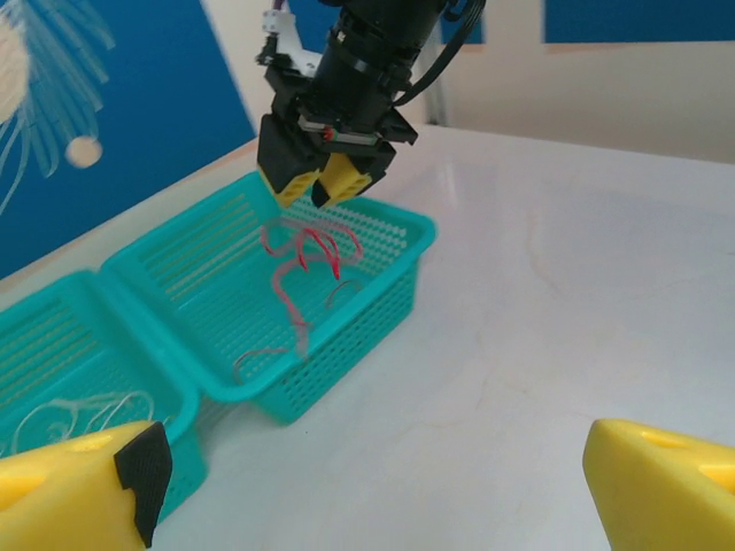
Question: Given 140 millimetres, is the spot at pixel <469, 502> nearer the camera than that? (Y/N)
Answer: N.

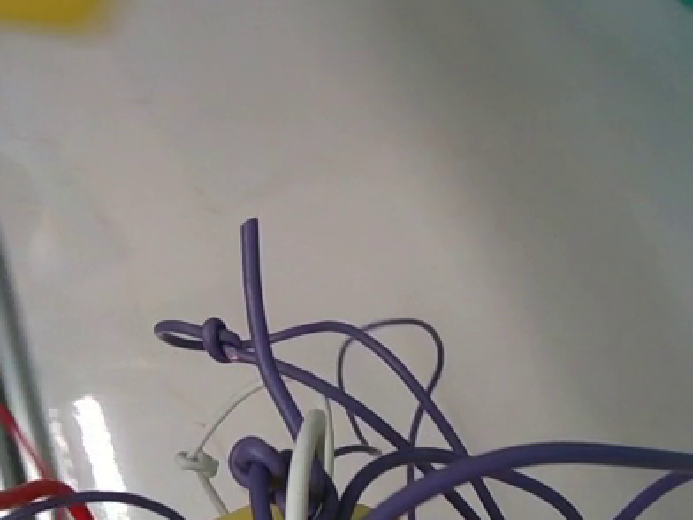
Question: Given 200 millimetres, is the spot at pixel <639, 89> nearer the camera than that? (Y/N)
Answer: N.

